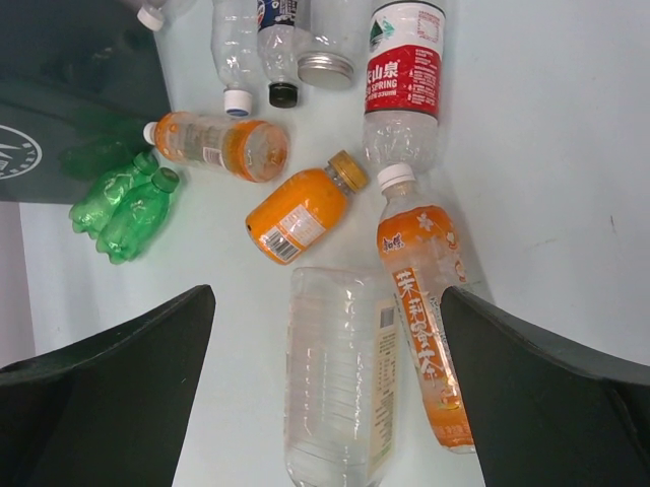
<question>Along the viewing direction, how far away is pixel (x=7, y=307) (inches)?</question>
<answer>31.0 inches</answer>
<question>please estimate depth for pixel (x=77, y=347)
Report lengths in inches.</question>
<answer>3.4 inches</answer>
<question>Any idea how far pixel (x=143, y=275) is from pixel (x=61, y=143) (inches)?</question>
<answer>8.0 inches</answer>
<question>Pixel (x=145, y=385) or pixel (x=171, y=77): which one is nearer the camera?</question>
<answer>pixel (x=145, y=385)</answer>
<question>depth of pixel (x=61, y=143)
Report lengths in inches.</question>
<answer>19.5 inches</answer>
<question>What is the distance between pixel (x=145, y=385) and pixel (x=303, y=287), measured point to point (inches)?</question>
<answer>9.3 inches</answer>
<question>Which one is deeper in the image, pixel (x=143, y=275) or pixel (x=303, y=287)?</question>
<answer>pixel (x=143, y=275)</answer>
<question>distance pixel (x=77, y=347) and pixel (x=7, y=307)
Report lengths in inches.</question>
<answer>36.3 inches</answer>
